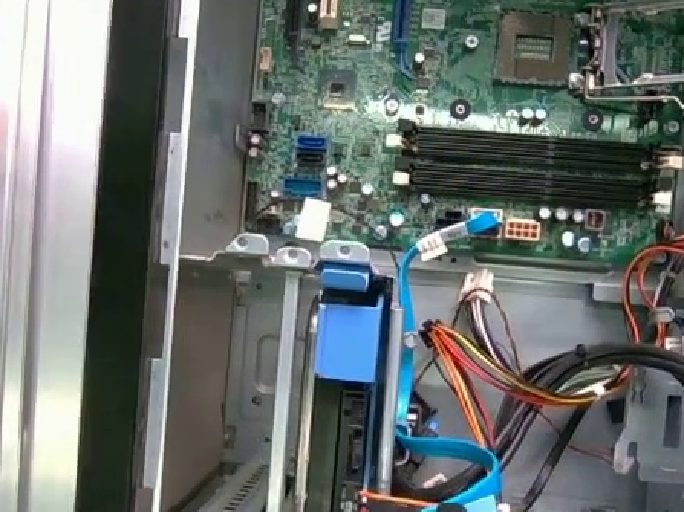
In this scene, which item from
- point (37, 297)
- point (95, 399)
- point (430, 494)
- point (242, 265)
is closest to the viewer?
point (95, 399)

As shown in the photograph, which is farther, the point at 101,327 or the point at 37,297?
the point at 37,297

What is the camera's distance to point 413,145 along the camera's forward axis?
34.5 centimetres

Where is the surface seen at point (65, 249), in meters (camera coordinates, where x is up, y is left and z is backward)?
(0.003, 0.176, -0.393)

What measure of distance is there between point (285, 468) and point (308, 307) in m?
0.059

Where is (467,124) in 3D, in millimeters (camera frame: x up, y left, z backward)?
(75, -72, -351)

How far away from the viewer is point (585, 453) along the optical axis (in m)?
0.344

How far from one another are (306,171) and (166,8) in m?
0.160

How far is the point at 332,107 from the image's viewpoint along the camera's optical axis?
14.17 inches

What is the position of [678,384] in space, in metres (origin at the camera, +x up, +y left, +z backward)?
(-0.064, -0.168, -0.289)

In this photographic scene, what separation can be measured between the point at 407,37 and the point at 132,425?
26.3 centimetres

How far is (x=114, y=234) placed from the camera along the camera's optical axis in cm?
20.5

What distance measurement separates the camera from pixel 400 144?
0.338 m

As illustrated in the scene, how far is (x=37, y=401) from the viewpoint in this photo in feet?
1.277

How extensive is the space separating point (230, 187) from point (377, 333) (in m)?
0.166

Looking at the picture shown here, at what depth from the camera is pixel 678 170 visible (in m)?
0.337

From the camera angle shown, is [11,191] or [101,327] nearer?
[101,327]

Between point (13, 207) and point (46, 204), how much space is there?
23 mm

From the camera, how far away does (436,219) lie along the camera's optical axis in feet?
1.134

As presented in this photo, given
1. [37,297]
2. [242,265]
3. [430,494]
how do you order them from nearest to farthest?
[242,265] → [430,494] → [37,297]

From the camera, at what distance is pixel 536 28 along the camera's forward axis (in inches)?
13.71

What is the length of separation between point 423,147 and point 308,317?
0.161 metres

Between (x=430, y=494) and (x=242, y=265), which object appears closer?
(x=242, y=265)
